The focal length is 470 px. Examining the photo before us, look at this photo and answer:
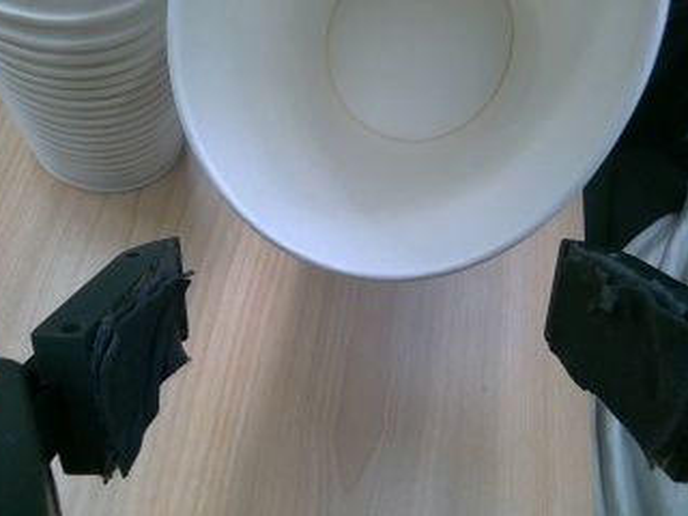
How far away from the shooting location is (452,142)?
0.123 metres

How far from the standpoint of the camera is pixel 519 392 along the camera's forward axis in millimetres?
243

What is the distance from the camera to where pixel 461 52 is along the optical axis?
12.1cm

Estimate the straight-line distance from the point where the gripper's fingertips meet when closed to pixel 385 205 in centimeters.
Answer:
1.5

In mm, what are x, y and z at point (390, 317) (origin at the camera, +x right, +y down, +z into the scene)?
(23, 30, 237)

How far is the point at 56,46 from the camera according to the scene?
0.439ft

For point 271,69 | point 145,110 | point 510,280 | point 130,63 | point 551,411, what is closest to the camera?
point 271,69

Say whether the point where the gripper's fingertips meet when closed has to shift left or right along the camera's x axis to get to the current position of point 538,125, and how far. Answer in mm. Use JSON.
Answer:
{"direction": "right", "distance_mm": 39}

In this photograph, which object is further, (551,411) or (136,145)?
(551,411)

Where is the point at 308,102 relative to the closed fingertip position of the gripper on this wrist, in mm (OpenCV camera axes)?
(-13, -42, 7)

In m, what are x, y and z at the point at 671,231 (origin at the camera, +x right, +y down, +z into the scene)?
(0.204, -0.017, 0.299)

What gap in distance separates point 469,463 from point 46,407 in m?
0.203

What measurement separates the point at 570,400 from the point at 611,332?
0.191m

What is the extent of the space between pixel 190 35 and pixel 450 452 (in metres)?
0.206

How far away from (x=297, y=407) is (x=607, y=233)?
0.243 metres

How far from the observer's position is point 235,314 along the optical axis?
0.215 metres

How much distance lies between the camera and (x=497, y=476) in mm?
224

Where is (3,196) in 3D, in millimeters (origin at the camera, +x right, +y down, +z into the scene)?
(-154, -28, 202)

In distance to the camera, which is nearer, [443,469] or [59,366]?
[59,366]

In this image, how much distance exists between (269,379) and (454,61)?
0.493ft

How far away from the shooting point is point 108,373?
0.222 ft

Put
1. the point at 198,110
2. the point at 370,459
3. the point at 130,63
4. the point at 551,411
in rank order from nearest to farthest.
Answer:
1. the point at 198,110
2. the point at 130,63
3. the point at 370,459
4. the point at 551,411

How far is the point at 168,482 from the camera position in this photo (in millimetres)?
184

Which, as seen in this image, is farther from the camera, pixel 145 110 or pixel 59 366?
pixel 145 110

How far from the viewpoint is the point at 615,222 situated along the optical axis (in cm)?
32.4

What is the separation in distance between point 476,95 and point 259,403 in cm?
15.2

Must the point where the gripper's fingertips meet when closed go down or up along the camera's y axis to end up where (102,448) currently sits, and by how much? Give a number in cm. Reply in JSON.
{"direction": "down", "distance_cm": 2.7}
